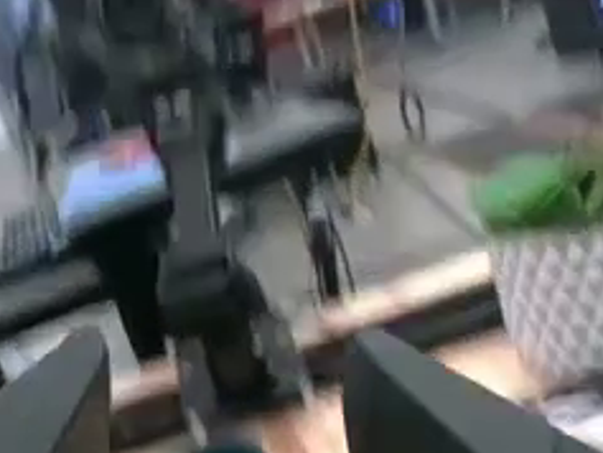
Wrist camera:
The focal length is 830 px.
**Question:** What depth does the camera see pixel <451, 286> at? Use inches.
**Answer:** about 35.0 inches

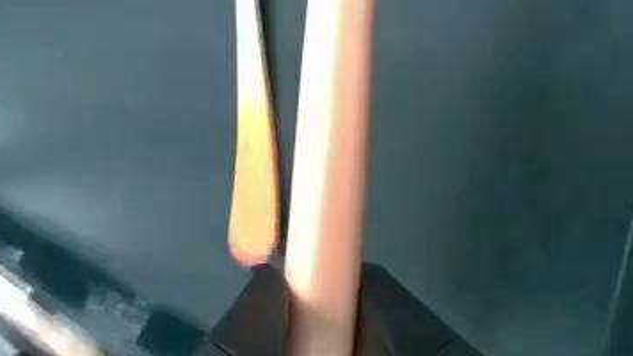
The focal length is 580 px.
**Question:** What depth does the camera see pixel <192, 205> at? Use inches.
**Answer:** about 7.7 inches

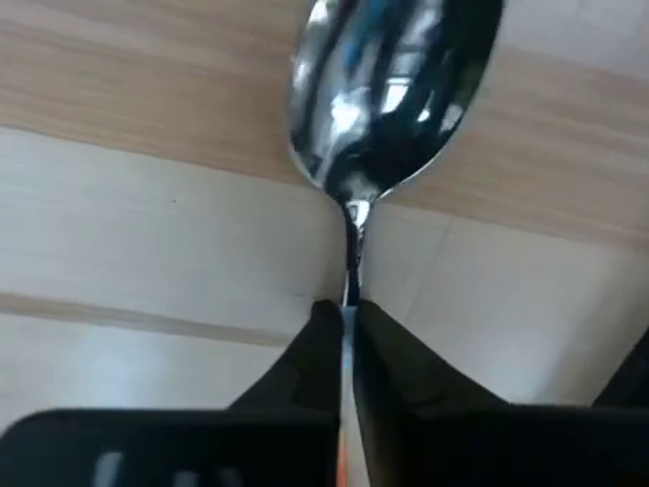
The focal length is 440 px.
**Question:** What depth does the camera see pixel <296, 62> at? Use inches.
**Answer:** about 3.3 inches

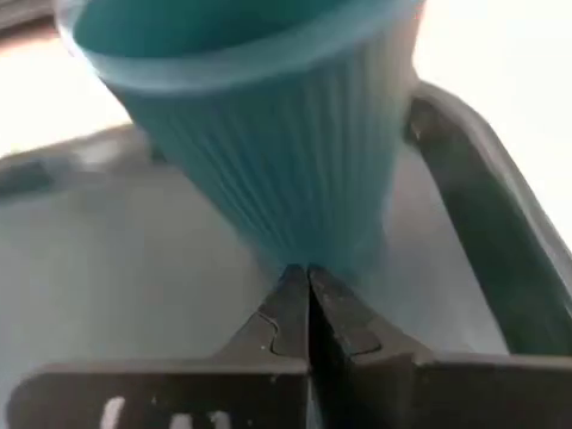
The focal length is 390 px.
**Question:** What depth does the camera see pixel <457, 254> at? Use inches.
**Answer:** about 6.2 inches

